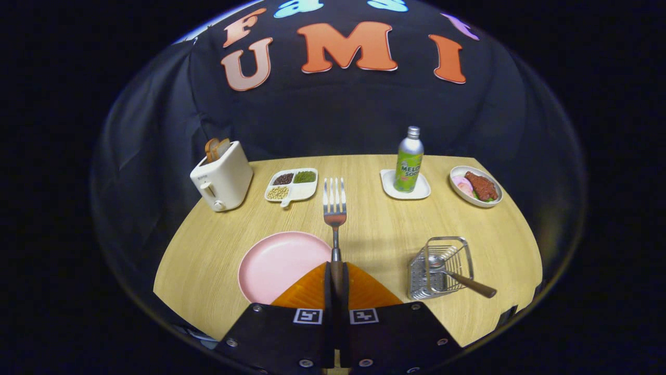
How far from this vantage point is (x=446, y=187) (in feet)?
1.459

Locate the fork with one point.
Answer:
[334,204]

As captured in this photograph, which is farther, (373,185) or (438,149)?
(438,149)

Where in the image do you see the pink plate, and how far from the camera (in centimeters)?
(275,262), 31.2 centimeters

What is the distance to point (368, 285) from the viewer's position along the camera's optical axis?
9.7cm

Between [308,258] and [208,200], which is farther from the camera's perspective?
[208,200]

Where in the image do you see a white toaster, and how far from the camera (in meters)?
(223, 179), 0.398 meters

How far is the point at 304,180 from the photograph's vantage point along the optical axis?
536mm

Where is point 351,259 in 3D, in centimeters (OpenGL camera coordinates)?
(2.9, -14.7, -31.6)

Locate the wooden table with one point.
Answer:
(385, 234)

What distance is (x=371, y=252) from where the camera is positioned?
32.2 centimetres

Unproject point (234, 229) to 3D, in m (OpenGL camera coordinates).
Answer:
(-0.288, -0.112, -0.407)

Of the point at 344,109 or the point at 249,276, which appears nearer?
the point at 249,276

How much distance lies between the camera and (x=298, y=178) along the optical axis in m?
0.546

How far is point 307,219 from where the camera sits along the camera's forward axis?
42.0 cm

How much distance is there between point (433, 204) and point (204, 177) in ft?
2.056

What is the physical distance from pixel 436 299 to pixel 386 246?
0.558 feet

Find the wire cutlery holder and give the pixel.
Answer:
[441,266]

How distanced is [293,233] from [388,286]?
0.229 metres

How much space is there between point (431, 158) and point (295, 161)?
558 millimetres

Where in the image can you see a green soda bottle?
(409, 161)

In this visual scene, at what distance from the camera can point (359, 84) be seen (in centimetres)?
49.5

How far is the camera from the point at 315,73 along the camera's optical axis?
1.561 ft
